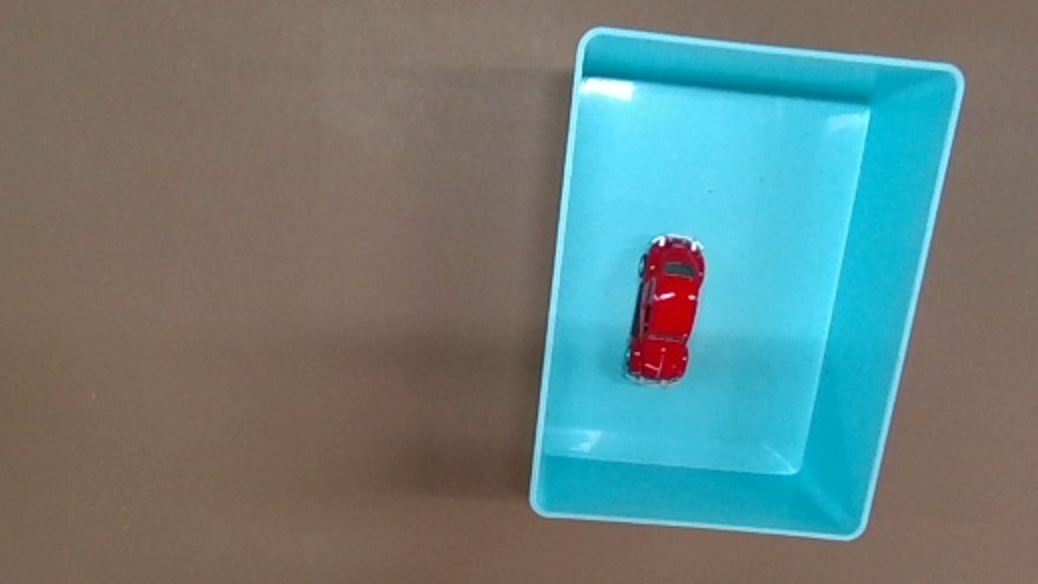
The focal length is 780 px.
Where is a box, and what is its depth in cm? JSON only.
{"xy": [901, 295], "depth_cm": 51.3}
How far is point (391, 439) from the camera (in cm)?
63.0
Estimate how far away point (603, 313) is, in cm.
60.8
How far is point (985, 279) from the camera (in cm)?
60.1
